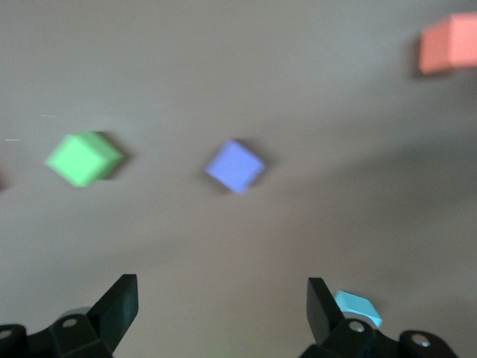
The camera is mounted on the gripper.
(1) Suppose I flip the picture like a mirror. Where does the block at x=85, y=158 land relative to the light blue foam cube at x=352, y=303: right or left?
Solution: Right.
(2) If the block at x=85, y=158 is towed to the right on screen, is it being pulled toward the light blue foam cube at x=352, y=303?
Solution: Yes.
